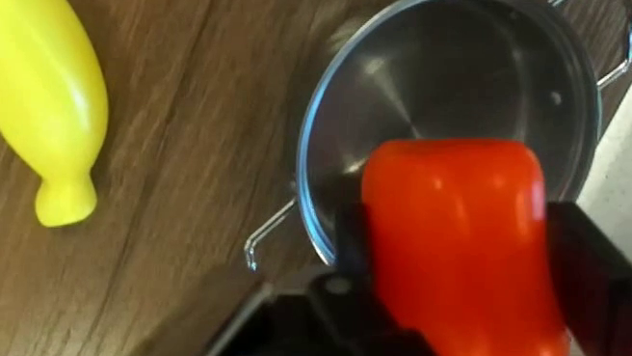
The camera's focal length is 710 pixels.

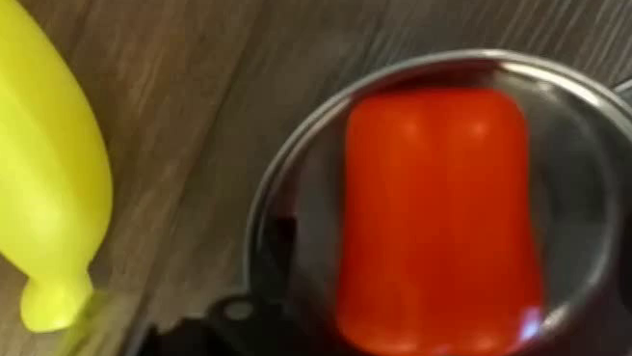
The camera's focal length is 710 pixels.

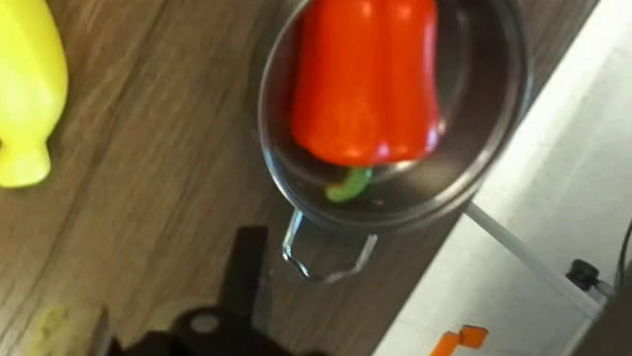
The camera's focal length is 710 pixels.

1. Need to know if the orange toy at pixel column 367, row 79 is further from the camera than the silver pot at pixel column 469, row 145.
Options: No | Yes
No
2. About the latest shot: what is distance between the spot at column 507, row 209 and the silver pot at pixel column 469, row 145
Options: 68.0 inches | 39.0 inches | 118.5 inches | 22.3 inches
39.0 inches
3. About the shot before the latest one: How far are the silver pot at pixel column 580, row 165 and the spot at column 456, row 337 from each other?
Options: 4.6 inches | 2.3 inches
2.3 inches
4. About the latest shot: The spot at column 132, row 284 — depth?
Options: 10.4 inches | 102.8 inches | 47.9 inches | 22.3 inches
10.4 inches
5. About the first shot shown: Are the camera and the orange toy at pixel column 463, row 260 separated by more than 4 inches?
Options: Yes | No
Yes
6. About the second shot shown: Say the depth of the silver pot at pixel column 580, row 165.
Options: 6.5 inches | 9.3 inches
6.5 inches
